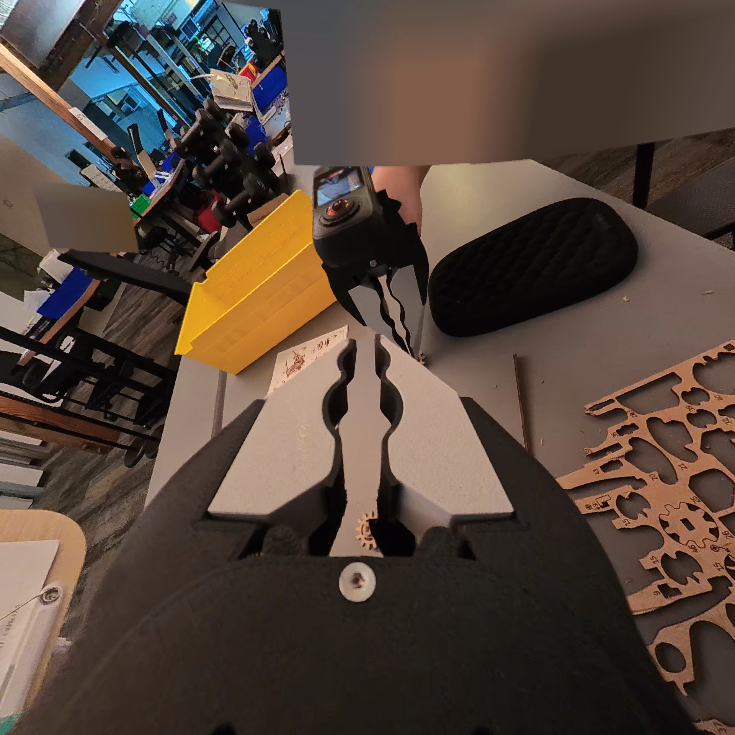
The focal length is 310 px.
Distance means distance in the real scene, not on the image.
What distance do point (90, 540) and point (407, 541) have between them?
2735 millimetres

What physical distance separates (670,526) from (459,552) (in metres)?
0.202

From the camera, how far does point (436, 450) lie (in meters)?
0.078

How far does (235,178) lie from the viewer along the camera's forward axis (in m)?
0.938

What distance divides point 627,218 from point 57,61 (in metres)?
7.327

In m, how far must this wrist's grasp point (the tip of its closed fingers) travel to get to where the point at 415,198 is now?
0.219

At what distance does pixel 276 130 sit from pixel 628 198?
1.573 m

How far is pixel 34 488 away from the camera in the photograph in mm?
2933

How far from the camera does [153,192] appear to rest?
3753 mm

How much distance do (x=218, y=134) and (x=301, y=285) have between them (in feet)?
2.505

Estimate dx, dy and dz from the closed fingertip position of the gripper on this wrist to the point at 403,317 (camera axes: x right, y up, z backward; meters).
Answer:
(0.035, 0.035, -0.147)

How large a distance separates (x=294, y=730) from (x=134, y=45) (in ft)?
24.656

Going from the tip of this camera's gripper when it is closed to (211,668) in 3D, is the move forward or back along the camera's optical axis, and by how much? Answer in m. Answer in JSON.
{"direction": "back", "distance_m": 0.111}

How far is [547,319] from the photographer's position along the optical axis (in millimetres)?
283

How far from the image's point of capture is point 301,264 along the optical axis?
0.421 m

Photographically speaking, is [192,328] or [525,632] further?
[192,328]

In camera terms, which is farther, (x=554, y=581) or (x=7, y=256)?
(x=7, y=256)

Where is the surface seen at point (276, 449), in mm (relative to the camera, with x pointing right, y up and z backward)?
(-23, -21, -79)

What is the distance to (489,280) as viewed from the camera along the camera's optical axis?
0.318 meters

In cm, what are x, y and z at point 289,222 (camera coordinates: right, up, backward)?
(-14.3, 26.9, -57.1)

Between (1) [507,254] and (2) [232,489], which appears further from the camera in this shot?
(1) [507,254]

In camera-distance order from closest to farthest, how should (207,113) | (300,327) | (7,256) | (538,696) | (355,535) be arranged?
(538,696) < (355,535) < (300,327) < (207,113) < (7,256)

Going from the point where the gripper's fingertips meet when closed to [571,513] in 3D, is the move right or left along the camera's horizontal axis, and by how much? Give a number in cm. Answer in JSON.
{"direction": "right", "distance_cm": 4.3}

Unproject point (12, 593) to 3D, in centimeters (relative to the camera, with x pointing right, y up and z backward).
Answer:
(-28.5, -18.2, -24.8)

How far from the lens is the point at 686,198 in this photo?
38.2cm

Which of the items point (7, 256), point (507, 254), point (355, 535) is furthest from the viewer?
point (7, 256)

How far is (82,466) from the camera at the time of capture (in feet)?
8.959
